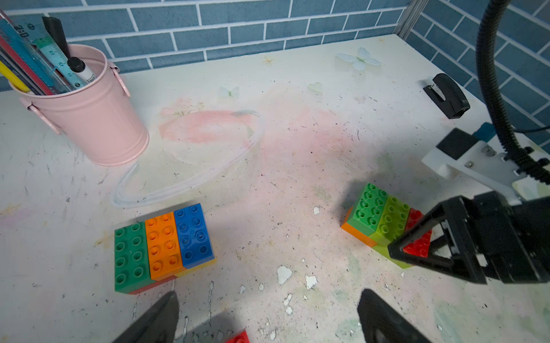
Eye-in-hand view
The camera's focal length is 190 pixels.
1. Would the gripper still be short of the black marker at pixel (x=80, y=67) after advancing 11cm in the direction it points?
yep
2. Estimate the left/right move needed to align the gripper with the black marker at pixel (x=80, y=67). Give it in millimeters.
left by 198mm
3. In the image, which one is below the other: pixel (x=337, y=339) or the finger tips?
pixel (x=337, y=339)
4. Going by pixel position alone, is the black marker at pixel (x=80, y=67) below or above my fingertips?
above
